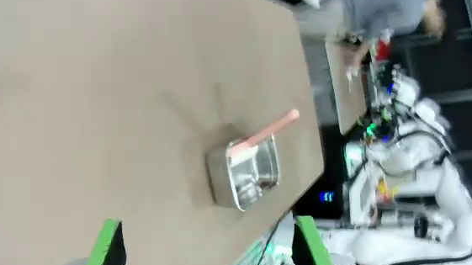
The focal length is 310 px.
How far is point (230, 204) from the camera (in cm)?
53.0
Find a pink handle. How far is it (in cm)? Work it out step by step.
Pixel: (292, 115)
Edges: (228, 155), (298, 112)
Size in pixels = √((298 − 228)² + (155 − 112)²) = 82 px
Real size ≈ 14.0 cm
Depth = focal length × real size ÷ size in pixels = 310 × 14.0 ÷ 82 = 52.9 cm
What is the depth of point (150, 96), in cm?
45.9
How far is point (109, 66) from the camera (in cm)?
40.5
